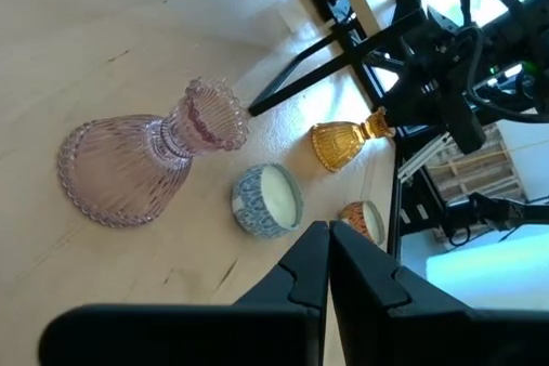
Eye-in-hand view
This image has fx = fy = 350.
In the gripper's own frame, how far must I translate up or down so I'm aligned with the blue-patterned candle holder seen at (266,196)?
Move the gripper 53 mm down.

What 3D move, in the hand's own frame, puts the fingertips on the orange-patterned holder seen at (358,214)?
It's 66 mm right, 131 mm down and 277 mm forward in the gripper's frame.

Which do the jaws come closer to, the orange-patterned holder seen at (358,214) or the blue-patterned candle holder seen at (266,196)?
The blue-patterned candle holder is nearer.

